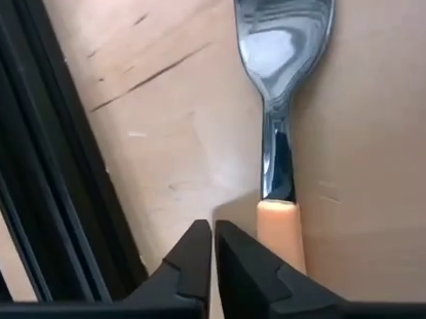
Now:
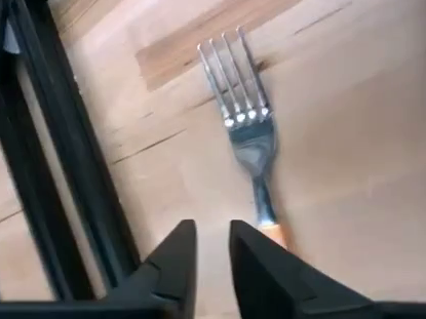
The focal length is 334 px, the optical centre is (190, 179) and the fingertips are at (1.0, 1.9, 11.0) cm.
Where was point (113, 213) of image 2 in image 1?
[92, 193]
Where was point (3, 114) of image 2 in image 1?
out of view
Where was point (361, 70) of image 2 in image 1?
out of view
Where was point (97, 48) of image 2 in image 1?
out of view
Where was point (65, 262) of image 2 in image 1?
[37, 249]
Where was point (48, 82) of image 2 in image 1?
out of view
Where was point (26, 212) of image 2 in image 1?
out of view
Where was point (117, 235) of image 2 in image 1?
[96, 227]
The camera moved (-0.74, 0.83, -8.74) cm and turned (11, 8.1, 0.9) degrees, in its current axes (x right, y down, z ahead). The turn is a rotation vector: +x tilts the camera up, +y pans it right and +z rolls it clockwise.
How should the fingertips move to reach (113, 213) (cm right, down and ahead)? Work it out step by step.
Match in image 1: (92, 193)
Lens distortion: small
Without the rotation = (92, 193) rotated by (-11, -8.1, -0.9) degrees = (35, 263)
Shift in x = 35 − 113 = -78 px
Pixels from centre = 35 − 190 = -155 px
Depth = (focal length × move right − pixels from centre × move ahead) / shift = (334 × (-0.74) − (-155) × (-8.74)) / (-78) = (-247.16 − 1354.7) / (-78) = -1601.86 / (-78) = 20.5 cm
Right of the camera = (x − centre x) × depth / focal length = (113 − 190) × 20.5 / 334 = -4.7 cm
Down from the camera = (y − centre y) × depth / focal length = (213 − 179) × 20.5 / 334 = 2.1 cm
From the fingertips = (right, down, depth) − fingertips = (-4.7, 2.1, 20.5) − (1.0, 1.9, 11.0) = (-5.7, 0.2, 9.5) cm
Between the fingers? no
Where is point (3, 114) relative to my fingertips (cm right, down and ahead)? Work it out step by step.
Match in image 1: out of view, so can't triangulate
Estimated depth ≈ 24.4 cm
Right of the camera = (x − centre x) × depth / focal length = (3 − 190) × 24.4 / 334 = -13.7 cm
Down from the camera = (y − centre y) × depth / focal length = (114 − 179) × 24.4 / 334 = -4.7 cm
From the fingertips = (right, down, depth) − fingertips = (-13.7, -4.7, 24.4) − (1.0, 1.9, 11.0) = (-14.7, -6.6, 13.4) cm
Between the fingers? no
